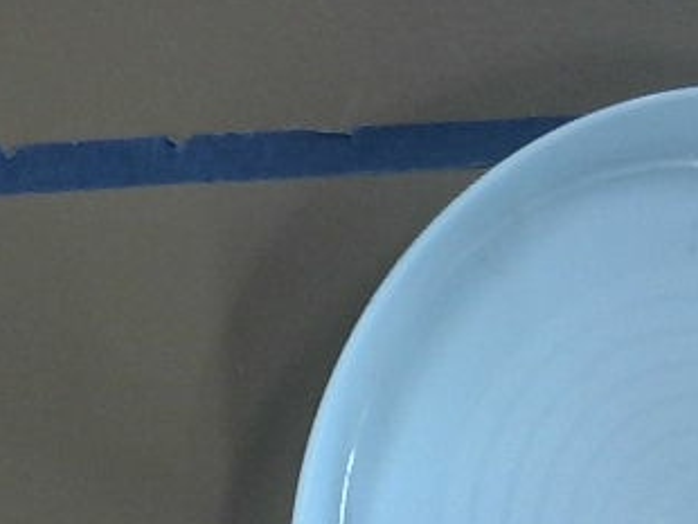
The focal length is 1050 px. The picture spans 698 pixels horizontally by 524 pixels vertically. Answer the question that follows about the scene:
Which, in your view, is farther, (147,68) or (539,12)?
(539,12)

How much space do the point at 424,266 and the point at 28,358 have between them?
0.254ft

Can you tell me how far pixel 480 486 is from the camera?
208 mm

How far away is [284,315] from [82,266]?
0.042m

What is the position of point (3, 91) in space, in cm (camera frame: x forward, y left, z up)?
(19.5, 6.6, 3.3)

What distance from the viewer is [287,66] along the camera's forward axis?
21.0 cm

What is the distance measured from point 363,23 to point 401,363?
7.0 cm

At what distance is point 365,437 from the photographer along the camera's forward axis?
7.92 inches

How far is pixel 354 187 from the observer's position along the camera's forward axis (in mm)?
214

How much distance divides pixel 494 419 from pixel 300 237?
52 millimetres

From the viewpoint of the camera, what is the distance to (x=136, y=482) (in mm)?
202

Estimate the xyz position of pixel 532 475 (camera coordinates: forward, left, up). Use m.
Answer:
(0.211, -0.036, -0.042)

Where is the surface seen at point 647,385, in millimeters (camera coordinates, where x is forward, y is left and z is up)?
(218, -59, -25)

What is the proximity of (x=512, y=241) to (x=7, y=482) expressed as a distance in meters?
0.108

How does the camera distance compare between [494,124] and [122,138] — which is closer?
[122,138]

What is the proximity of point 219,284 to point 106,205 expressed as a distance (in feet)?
0.089

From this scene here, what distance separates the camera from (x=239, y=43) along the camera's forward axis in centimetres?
20.8

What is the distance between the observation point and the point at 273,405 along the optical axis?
21.0cm

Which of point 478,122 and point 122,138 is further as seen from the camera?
point 478,122

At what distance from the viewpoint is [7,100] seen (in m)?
0.195

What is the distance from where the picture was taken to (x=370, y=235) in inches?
8.47
